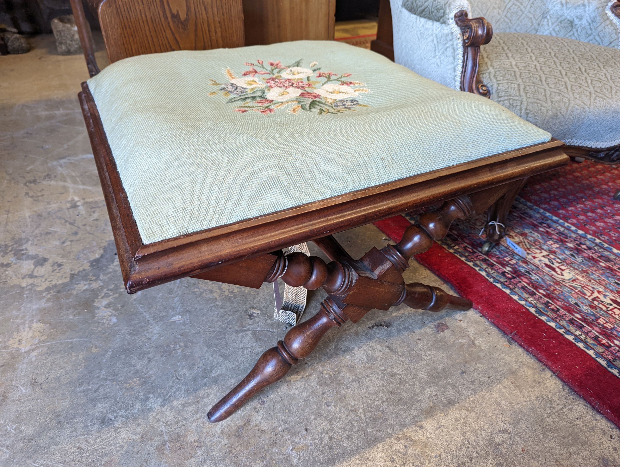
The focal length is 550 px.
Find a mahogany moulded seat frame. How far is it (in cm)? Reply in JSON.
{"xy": [291, 220], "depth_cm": 53.3}
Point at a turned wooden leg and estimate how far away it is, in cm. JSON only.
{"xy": [354, 290], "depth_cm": 64.8}
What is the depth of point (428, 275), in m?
0.927
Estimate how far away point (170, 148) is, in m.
0.556
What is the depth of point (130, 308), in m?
0.845
